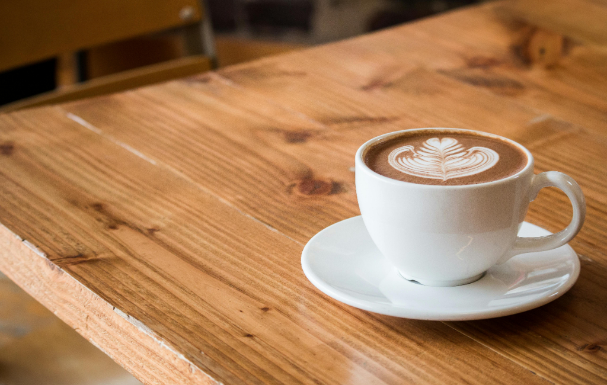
**Pick the farther one: the white ceramic cup near <456, 219> or the spot at pixel <283, 231>.**
spot at pixel <283, 231>

**How far do you reckon the cup rim near <441, 186> is from the white saucer near <408, 299> in cm? Leave out the unit.**
6.2

**Tell me the distance from the viewpoint to the white saucer near <408, 299>. Answer in cm. Leave out the unit.**
50.0

**Distance between the spot at pixel <299, 326> and the white ceramic cup near <456, 219> please
Answer in cm. Leave out the unit.**
9.9

**camera to the cup rim near <441, 186> distance pls
Answer in cm. Leave out the unit.**
48.6

**Find the real distance, not the image one, between the spot at pixel <201, 247> and the spot at pixel <283, 231>. Answer in cm. Leave out the unit.**
5.3

**I want to know how far the spot at pixel <201, 247> is from the camera. Answer in cm. Leave out the unit.**
56.8

**i need the depth for the spot at pixel <299, 326>
Answer in cm. Leave out the unit.**
49.4

